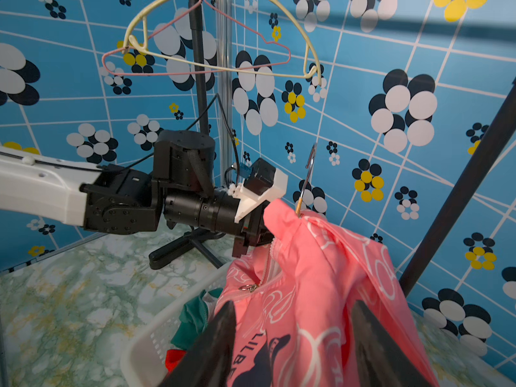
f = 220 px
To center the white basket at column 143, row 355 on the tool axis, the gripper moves 257mm left and 326mm down.
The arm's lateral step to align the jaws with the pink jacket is 22mm right.
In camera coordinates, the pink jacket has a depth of 146mm.
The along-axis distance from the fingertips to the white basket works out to 153mm.
